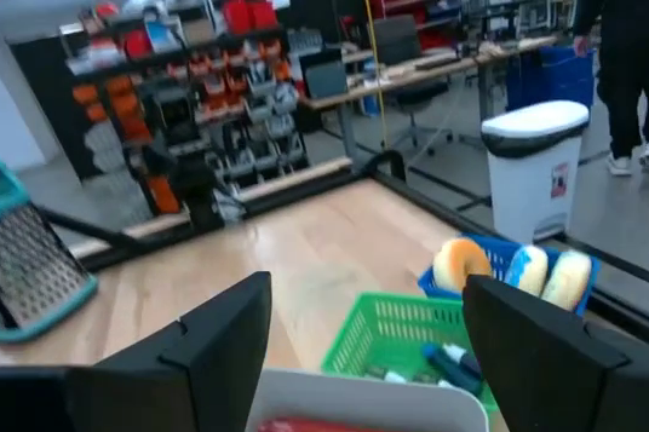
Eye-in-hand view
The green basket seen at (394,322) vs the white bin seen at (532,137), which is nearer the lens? green basket
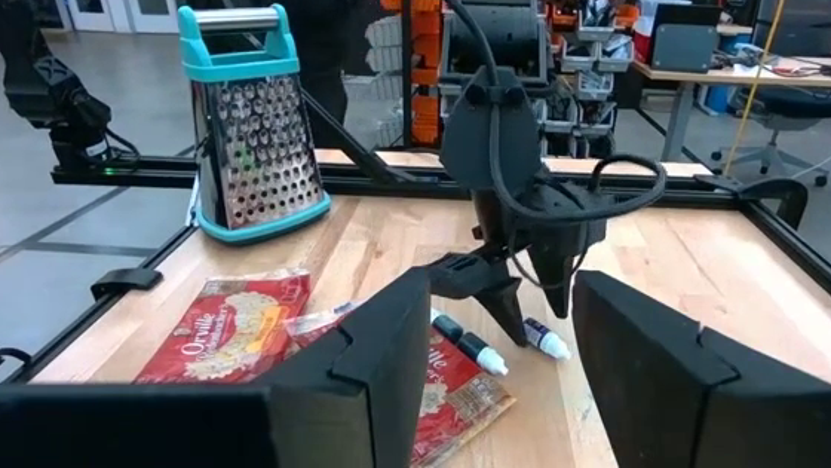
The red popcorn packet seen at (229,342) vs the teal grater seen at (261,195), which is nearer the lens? red popcorn packet
